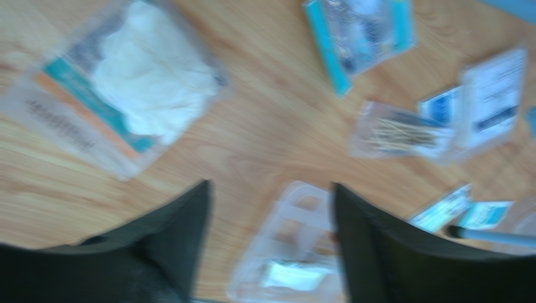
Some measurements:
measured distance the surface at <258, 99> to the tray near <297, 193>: 97 millimeters.
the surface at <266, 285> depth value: 328 millimeters.
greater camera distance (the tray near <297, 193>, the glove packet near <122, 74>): The tray.
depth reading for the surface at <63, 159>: 208 millimeters.
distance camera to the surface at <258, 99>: 236 millimeters.
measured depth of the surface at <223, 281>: 320 millimeters.
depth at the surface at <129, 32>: 179 millimeters.
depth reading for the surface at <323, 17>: 207 millimeters.
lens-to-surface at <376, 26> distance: 225 millimeters.
